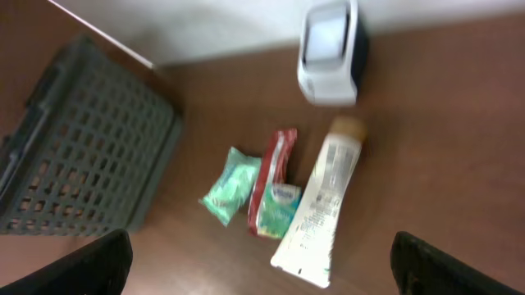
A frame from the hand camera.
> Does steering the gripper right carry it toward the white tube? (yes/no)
yes
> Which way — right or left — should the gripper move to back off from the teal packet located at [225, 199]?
right
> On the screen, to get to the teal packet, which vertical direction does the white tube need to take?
up
